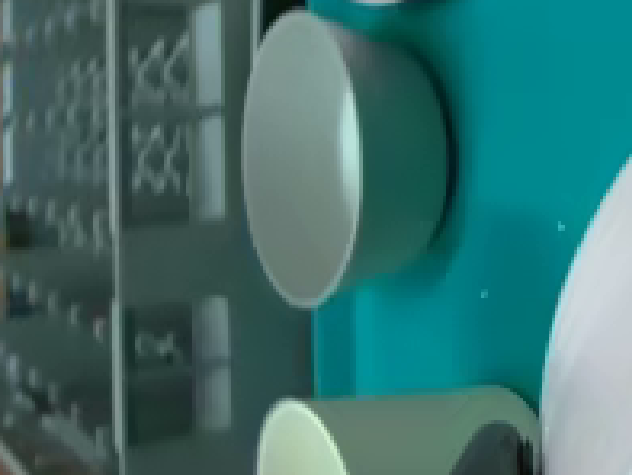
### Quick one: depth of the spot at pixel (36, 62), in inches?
Approximately 36 in.

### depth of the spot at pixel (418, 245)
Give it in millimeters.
I'd estimate 418 mm.

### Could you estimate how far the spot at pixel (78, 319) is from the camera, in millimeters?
Approximately 790 mm.

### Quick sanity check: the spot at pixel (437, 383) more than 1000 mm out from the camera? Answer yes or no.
no

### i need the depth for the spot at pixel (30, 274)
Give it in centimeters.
About 84 cm from the camera.

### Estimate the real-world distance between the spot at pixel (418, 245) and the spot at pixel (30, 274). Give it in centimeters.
About 49 cm, straight-line.

